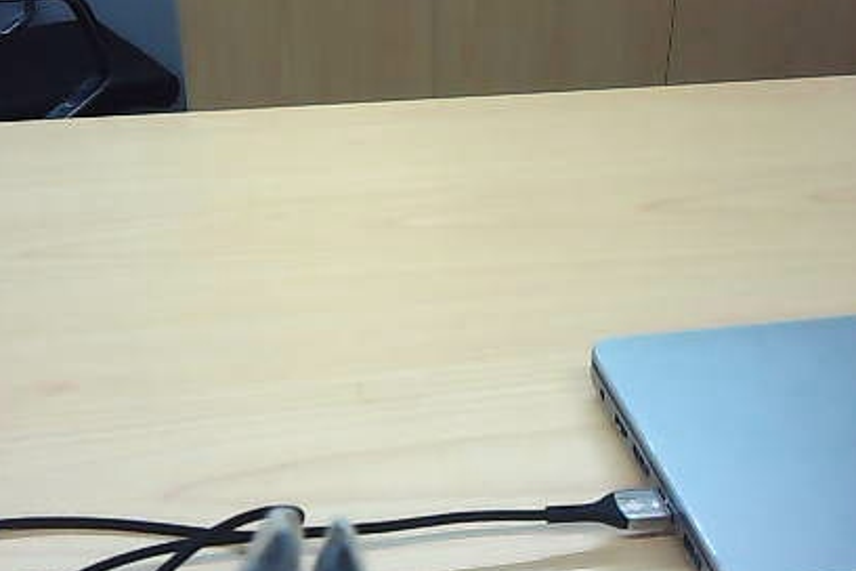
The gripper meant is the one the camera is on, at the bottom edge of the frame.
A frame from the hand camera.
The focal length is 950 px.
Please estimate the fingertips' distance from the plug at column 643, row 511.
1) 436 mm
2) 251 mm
2)
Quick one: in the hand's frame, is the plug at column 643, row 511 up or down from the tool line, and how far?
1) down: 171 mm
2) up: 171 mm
1)
